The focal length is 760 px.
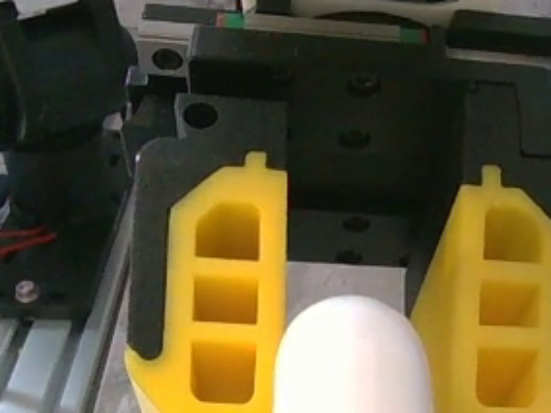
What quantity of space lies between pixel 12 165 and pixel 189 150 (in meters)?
0.36

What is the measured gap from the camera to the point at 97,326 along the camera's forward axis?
44.0 cm

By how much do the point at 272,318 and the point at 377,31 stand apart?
6.3 cm

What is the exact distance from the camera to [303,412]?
9.1 centimetres

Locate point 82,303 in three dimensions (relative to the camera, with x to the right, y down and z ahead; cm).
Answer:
(-11.0, 5.6, 44.5)

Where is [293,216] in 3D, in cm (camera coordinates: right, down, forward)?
(0.4, 0.2, 16.8)

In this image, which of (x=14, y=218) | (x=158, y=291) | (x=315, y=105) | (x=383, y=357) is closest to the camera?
(x=383, y=357)

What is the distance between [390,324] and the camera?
98 millimetres

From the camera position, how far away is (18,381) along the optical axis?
1.344ft

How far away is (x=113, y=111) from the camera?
18.53 inches

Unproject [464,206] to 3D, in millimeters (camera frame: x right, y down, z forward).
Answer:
(34, 0, 135)

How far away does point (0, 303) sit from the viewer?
0.44 metres

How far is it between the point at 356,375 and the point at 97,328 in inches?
14.44

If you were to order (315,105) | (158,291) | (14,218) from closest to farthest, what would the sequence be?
(158,291), (315,105), (14,218)

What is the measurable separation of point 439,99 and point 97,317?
33.8 cm

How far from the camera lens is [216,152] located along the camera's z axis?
0.14m

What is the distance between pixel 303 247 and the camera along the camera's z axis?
0.17 m

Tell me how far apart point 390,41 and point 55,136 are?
1.121ft

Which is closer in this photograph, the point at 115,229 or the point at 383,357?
the point at 383,357

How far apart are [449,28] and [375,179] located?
1.41 inches

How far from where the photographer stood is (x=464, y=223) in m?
0.13

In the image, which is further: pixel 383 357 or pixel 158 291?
pixel 158 291
